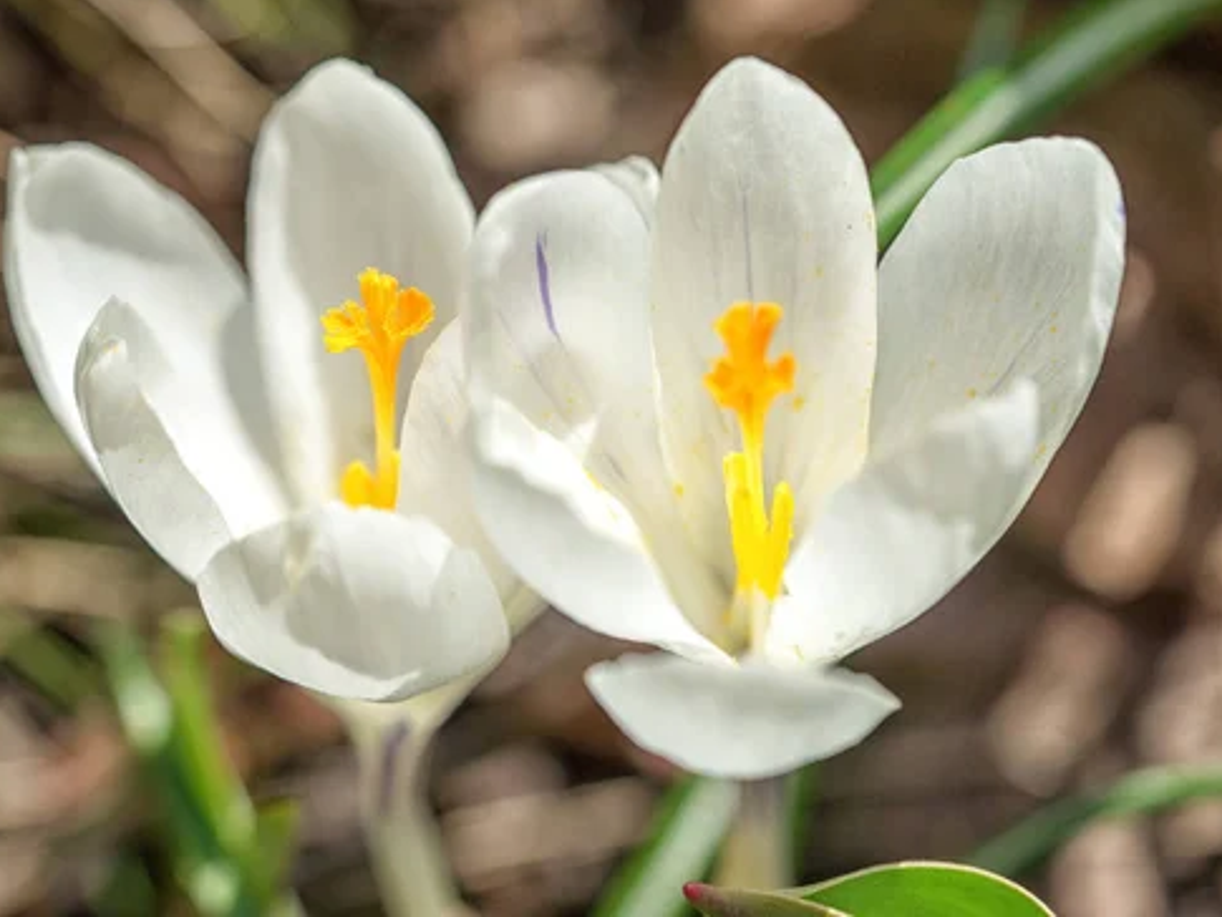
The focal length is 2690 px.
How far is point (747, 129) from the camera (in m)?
0.197
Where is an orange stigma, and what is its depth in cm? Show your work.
Pixel: (747, 464)
Endpoints: (747, 303), (757, 646)
Apparent size = sqrt((757 - 747)**2 + (646 - 303)**2) = 343 px
True size ~ 2.6 cm
Distance = focal length * true size / apparent size = 2690 * 2.6 / 343 = 20.4 cm
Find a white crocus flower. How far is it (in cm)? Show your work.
Pixel: (774, 404)
Endpoints: (588, 676), (1026, 142)
Apparent size = sqrt((1026 - 588)**2 + (676 - 142)**2) = 691 px
True size ~ 5.0 cm
Distance = focal length * true size / apparent size = 2690 * 5.0 / 691 = 19.5 cm
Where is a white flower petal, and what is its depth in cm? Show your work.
Pixel: (764, 248)
Endpoints: (729, 565), (759, 61)
Apparent size = sqrt((759 - 729)**2 + (565 - 61)**2) = 505 px
True size ~ 3.8 cm
Distance = focal length * true size / apparent size = 2690 * 3.8 / 505 = 20.2 cm
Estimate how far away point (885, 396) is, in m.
0.201
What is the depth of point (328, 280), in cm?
22.0
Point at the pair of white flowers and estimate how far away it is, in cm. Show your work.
Pixel: (575, 394)
Endpoints: (39, 379), (1074, 416)
Apparent size = sqrt((1074 - 39)**2 + (416 - 379)**2) = 1036 px
True size ~ 7.7 cm
Distance = focal length * true size / apparent size = 2690 * 7.7 / 1036 = 20.0 cm
